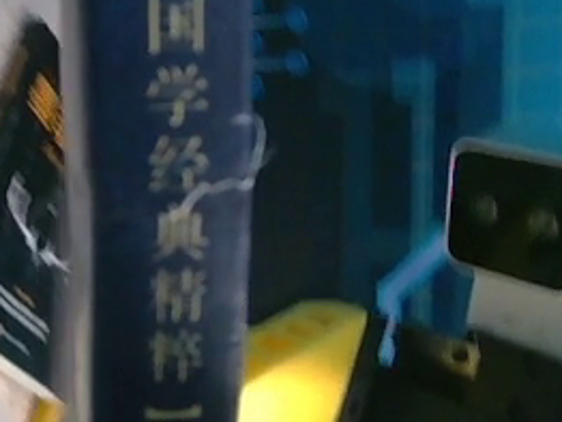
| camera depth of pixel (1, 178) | 48.4 cm |
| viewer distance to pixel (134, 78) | 4.3 cm |
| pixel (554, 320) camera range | 26.4 cm |
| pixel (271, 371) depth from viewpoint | 23.5 cm |
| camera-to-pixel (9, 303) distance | 48.7 cm |
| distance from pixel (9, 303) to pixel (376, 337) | 28.5 cm |
